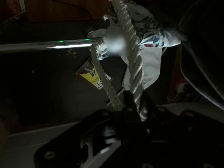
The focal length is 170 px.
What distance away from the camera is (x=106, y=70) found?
0.93m

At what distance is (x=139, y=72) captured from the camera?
15.8cm

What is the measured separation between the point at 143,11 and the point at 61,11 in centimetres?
78.5

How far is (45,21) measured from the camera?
1121 millimetres

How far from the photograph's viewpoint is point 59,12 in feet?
3.68

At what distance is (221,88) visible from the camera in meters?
0.32

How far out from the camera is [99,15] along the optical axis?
120.3 centimetres

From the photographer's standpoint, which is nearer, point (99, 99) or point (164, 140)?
point (164, 140)

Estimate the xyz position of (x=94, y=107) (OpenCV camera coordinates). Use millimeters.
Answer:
(-103, 138, 1022)

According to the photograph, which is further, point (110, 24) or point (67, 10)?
point (67, 10)

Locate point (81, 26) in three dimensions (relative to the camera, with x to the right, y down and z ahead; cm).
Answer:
(-13.9, -26.5, 78.0)

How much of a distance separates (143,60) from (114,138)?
780 millimetres

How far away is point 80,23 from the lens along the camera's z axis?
0.78 m

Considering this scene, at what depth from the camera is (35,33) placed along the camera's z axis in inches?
28.76

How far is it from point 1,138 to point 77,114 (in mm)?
446

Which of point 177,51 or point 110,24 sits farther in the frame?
point 177,51

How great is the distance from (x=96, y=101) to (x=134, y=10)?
583 mm

